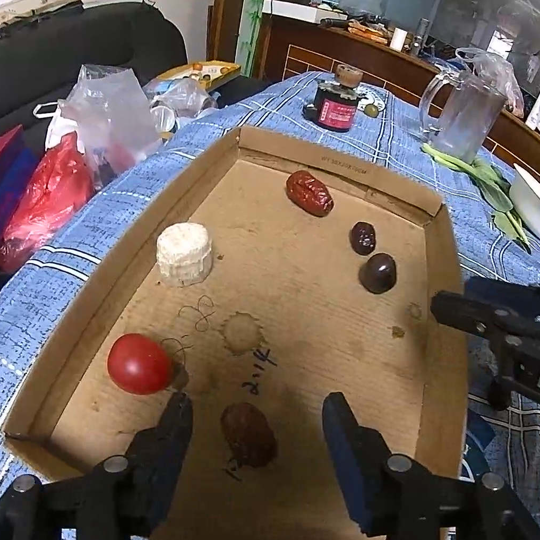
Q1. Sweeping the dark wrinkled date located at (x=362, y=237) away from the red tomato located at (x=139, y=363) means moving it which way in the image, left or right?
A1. Right

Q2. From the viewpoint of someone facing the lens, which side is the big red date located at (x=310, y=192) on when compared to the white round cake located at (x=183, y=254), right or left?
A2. Left

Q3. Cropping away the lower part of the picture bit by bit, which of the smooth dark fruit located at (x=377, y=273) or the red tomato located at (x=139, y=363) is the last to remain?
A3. The smooth dark fruit

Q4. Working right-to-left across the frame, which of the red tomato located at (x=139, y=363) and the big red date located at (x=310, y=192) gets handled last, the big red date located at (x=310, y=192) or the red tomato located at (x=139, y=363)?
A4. The red tomato

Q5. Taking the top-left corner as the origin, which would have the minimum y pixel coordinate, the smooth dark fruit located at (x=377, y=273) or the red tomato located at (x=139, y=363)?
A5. The smooth dark fruit

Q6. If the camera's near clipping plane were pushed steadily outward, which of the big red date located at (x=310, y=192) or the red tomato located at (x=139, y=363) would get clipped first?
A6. The red tomato

